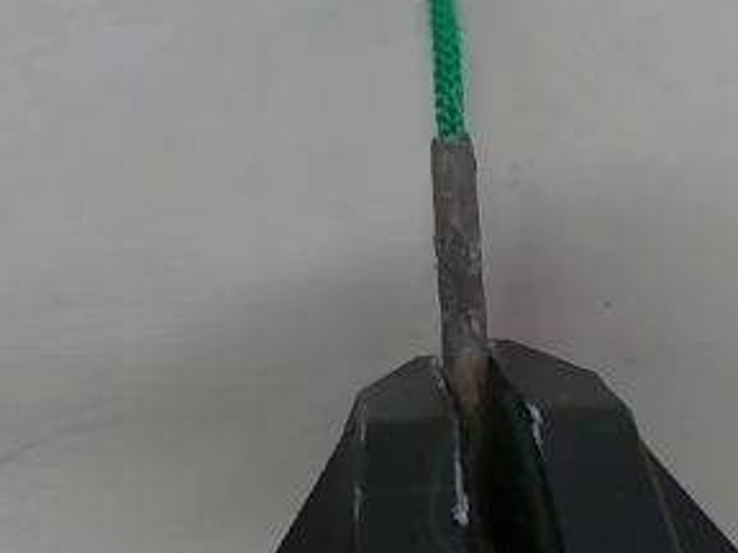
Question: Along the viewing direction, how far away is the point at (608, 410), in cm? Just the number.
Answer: 7.6

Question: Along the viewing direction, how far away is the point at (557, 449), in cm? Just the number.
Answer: 7.3

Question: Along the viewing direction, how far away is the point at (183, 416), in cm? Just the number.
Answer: 10.2

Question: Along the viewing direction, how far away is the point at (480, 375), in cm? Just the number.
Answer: 9.0

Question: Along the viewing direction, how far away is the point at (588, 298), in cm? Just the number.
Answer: 10.1

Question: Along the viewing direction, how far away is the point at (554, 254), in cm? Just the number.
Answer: 10.1

